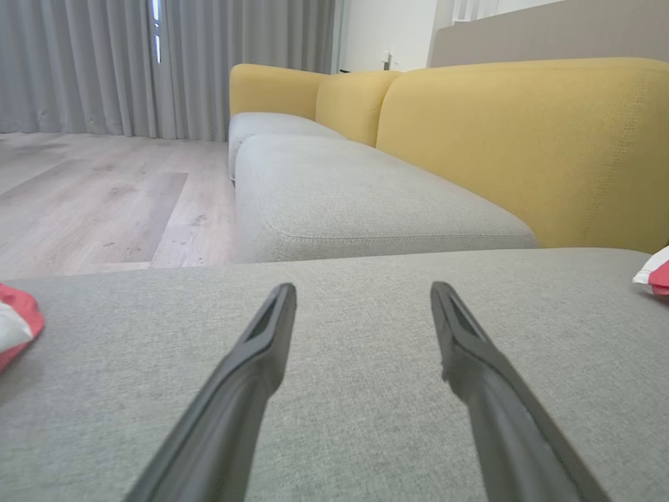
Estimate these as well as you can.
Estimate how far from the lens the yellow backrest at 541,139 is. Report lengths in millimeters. about 702 mm
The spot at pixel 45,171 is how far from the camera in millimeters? about 1894 mm
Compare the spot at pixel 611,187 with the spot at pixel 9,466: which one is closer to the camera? the spot at pixel 9,466
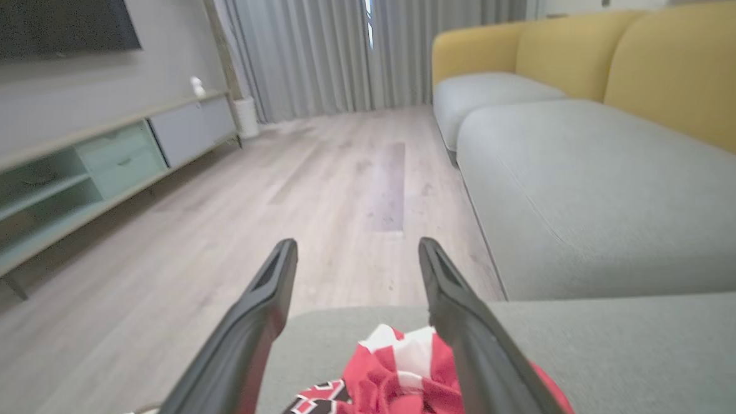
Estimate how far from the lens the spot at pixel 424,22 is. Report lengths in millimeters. about 3125 mm
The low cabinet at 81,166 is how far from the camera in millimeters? about 1371 mm
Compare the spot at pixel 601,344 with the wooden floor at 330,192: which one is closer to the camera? the spot at pixel 601,344
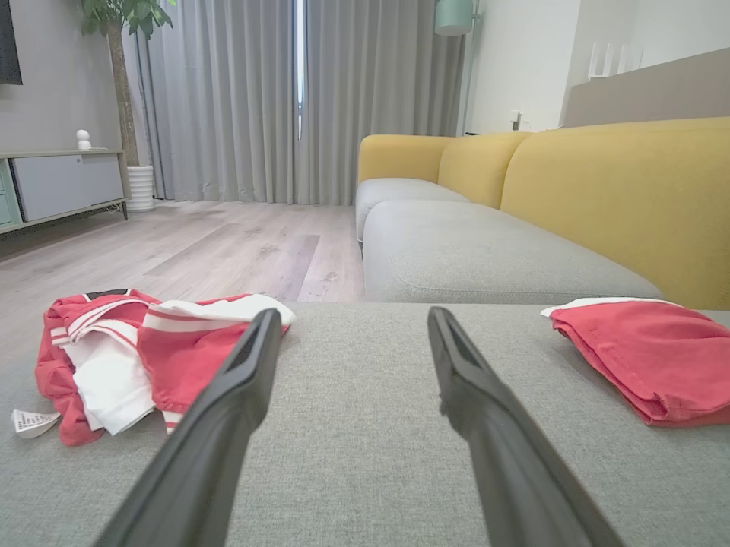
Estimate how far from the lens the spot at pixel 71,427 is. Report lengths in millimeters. about 233 mm
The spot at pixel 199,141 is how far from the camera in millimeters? about 3581 mm
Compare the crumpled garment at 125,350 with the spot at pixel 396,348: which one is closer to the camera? the crumpled garment at 125,350
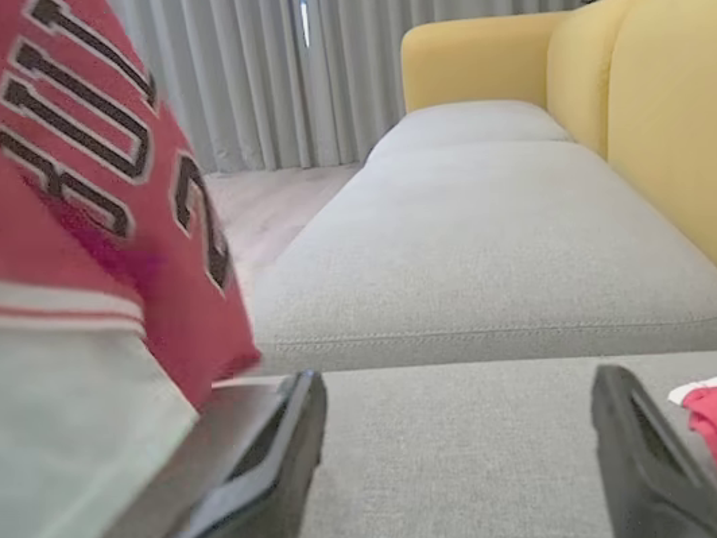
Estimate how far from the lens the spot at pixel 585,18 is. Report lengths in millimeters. about 1902 mm
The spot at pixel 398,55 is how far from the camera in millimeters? about 3648 mm
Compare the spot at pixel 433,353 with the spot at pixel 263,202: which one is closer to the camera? the spot at pixel 433,353
